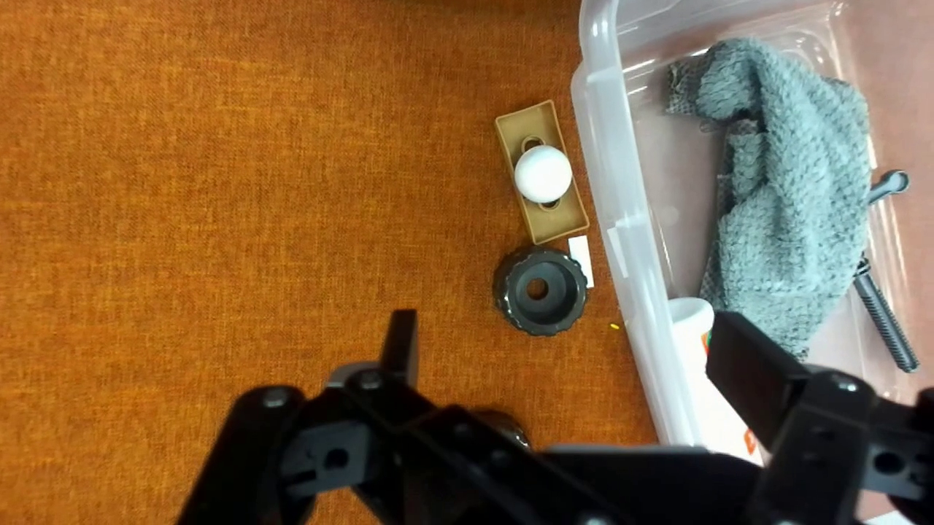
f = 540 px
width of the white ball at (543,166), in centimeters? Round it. 4 cm.
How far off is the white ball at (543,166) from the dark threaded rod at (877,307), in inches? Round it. 10 in.
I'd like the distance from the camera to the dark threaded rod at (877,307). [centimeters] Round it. 38 cm.
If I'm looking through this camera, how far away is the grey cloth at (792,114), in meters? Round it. 0.31 m.
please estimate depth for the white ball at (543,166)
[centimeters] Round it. 34 cm.
